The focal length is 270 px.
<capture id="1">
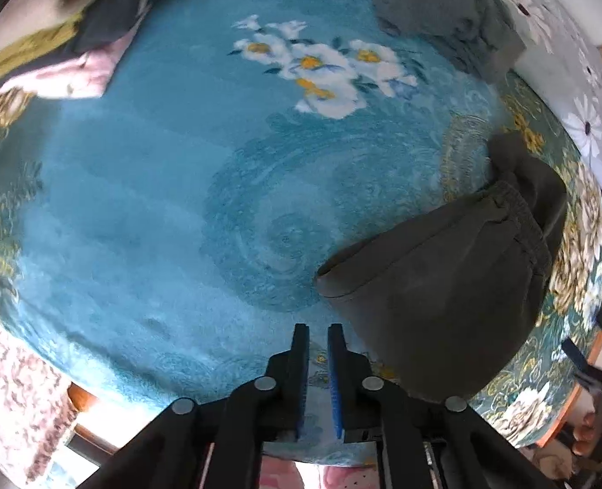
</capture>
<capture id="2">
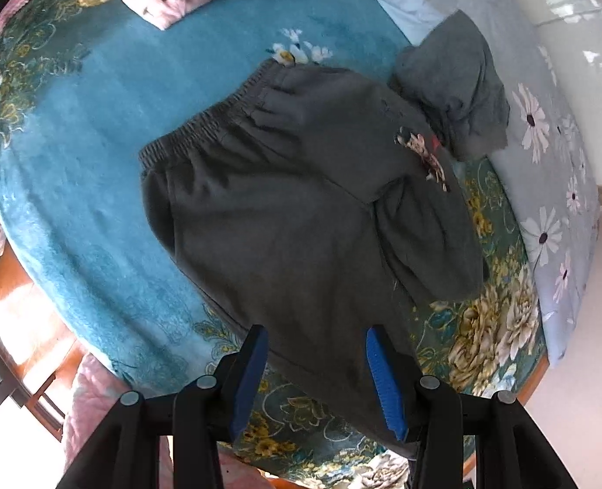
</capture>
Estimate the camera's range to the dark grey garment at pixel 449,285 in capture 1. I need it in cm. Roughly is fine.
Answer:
17 centimetres
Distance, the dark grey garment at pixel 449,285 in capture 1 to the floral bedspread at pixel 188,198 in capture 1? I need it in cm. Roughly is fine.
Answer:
18 centimetres
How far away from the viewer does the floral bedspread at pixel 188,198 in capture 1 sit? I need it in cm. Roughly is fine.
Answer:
14 centimetres
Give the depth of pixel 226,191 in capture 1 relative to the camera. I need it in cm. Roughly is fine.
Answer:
14 centimetres
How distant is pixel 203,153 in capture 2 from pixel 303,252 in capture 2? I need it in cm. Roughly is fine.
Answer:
17 centimetres
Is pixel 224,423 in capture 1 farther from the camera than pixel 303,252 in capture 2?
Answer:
no
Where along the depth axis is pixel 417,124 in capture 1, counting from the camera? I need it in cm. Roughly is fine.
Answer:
16 centimetres
